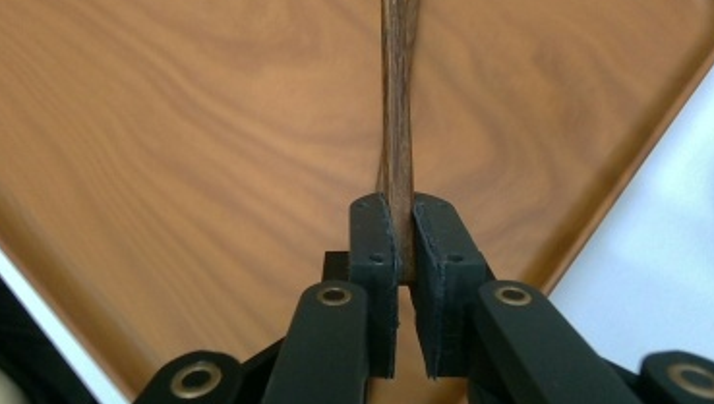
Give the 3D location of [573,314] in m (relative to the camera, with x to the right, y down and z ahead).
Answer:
(0.072, 0.037, 0.137)

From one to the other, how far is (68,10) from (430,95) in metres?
0.178

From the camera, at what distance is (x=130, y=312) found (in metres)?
0.153

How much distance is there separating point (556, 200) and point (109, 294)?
166mm

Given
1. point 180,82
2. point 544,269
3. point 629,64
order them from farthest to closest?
1. point 180,82
2. point 629,64
3. point 544,269

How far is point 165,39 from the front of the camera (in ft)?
0.619

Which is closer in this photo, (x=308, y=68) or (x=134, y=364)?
(x=134, y=364)

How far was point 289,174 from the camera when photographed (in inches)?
6.34

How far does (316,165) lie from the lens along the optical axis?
16.1cm

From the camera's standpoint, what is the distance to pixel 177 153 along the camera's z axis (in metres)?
0.170

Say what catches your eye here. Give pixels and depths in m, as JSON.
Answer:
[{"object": "tray", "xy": [194, 116], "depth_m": 0.174}]

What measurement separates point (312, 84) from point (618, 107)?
0.385 ft

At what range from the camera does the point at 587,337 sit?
5.30 inches

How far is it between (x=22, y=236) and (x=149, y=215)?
0.053m

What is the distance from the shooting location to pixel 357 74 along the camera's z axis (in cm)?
17.1

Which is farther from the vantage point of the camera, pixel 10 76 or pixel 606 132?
pixel 10 76

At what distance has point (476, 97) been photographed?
0.162m

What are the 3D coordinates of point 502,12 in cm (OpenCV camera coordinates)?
(6.0, -7.9, 17.4)
